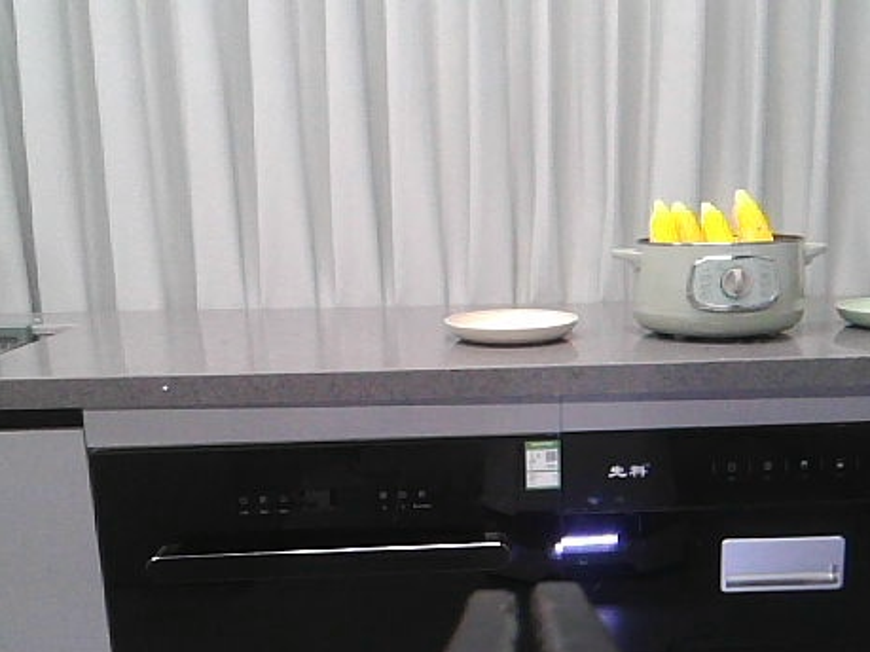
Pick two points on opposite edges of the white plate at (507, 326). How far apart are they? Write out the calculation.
True span ≈ 17.2 cm
Opposite edges: (448, 326), (571, 326)
Span in pixels = 571 - 448 = 123 px
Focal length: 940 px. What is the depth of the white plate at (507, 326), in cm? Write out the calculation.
Depth = focal length × true span / span in pixels = 940 × 17.2 / 123 = 131.4 cm
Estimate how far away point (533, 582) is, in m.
1.24
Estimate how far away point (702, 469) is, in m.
1.22
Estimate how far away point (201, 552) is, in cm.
120.0
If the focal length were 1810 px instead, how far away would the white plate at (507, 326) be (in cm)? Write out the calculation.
Depth = focal length × true span / span in pixels = 1810 × 17.2 / 123 = 253.1 cm
